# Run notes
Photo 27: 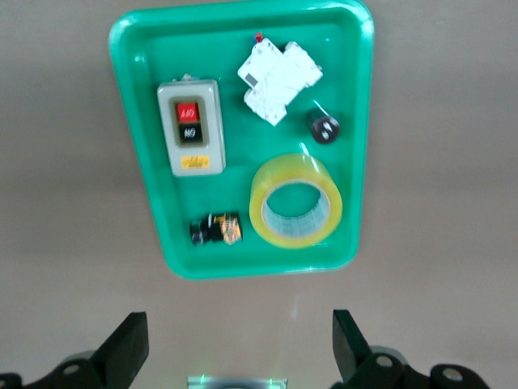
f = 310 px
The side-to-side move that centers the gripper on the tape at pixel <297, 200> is 5.8 cm right.
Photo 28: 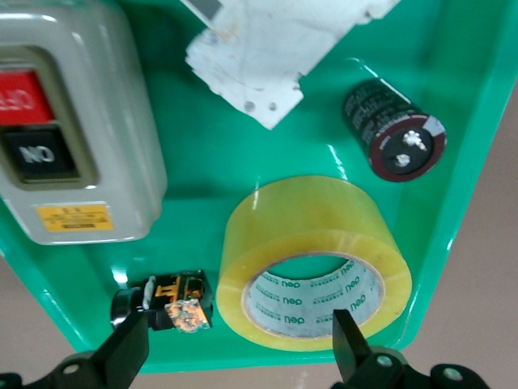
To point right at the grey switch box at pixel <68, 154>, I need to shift 6.4 cm left and 8.3 cm up.
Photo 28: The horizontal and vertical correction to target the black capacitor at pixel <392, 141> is 6.1 cm right and 8.8 cm up.
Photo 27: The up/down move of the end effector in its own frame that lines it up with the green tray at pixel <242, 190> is 5.0 cm up.
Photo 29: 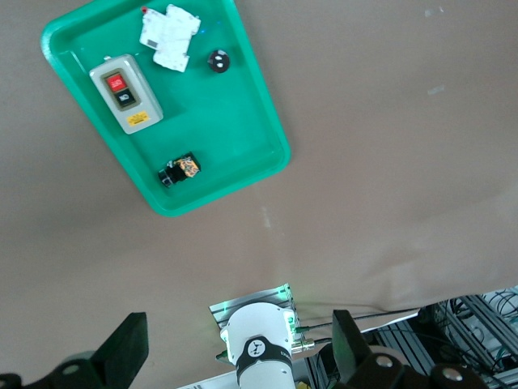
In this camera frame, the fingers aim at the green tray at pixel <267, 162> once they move up.
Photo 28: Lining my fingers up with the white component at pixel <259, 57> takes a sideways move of 1.0 cm right.
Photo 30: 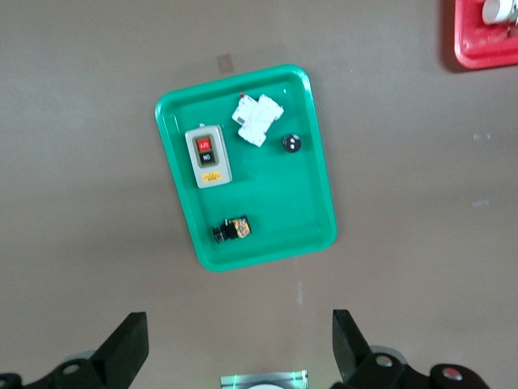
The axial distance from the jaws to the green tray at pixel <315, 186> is 41.9 cm.
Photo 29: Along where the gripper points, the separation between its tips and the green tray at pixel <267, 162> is 40.5 cm.
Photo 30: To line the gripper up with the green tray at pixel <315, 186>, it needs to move 10.8 cm right.
